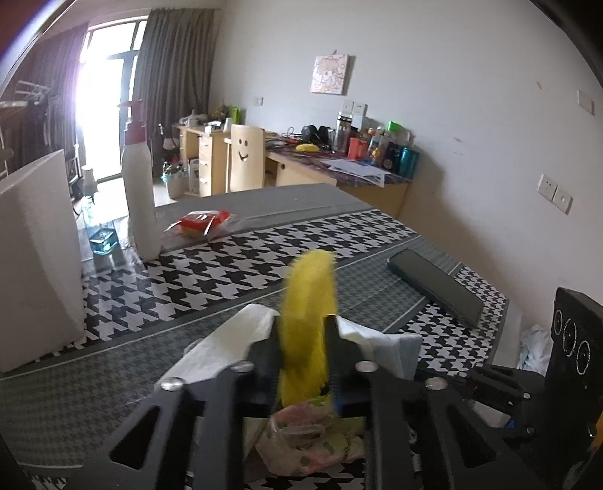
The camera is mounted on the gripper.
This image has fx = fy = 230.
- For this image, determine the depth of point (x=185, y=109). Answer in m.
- 2.571 meters.
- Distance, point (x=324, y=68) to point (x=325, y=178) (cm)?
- 110.6 centimeters.
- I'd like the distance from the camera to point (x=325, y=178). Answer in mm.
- 720 millimeters.
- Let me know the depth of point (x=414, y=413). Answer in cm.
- 6.1 centimeters.
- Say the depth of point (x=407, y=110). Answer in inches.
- 35.7 inches.
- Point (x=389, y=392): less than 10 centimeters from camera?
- Yep.
